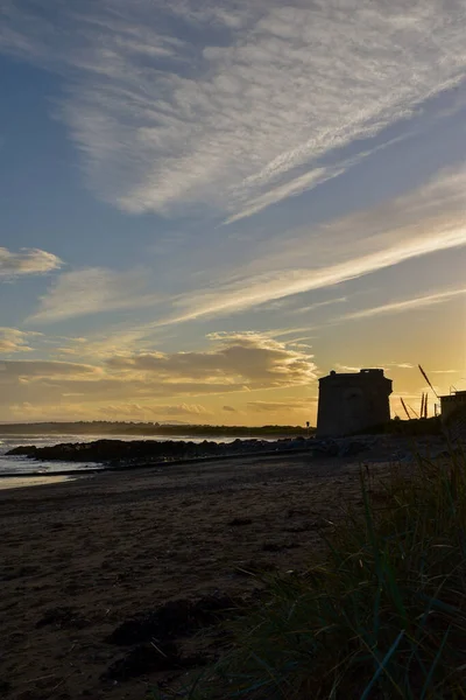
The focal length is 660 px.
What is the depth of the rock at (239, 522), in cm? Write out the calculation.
Edge pixels: (227, 523), (252, 522)
True size ~ 30.3 cm
Size in pixels = sqrt((252 - 227)**2 + (523 - 522)**2) = 25 px
Distance = focal length * true size / size in pixels = 660 * 30.3 / 25 = 799.9 cm
